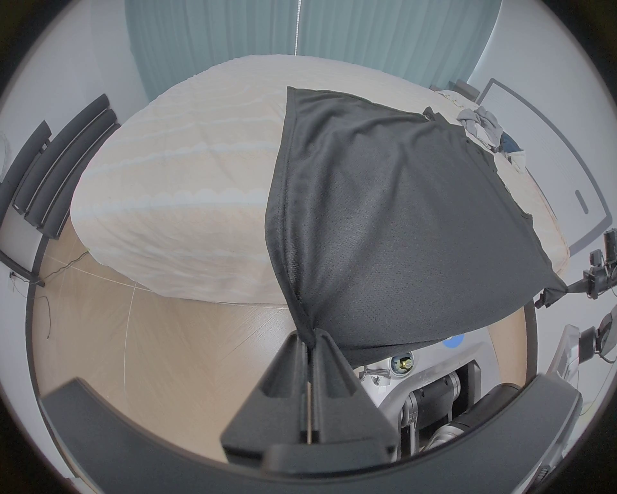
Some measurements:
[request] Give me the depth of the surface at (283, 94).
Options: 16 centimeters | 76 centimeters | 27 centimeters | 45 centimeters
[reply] 27 centimeters
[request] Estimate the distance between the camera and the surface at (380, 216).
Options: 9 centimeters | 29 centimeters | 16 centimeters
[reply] 16 centimeters
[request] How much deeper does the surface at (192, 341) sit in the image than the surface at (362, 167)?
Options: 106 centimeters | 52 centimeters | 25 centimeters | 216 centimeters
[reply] 25 centimeters
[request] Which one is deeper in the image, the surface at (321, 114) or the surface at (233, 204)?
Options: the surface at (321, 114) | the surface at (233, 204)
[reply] the surface at (321, 114)
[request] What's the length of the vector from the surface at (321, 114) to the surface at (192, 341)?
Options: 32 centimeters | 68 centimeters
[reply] 68 centimeters
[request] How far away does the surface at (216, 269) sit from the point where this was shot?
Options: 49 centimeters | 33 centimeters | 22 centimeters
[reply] 22 centimeters
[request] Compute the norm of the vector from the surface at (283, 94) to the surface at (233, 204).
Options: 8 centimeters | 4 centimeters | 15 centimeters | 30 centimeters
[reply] 30 centimeters
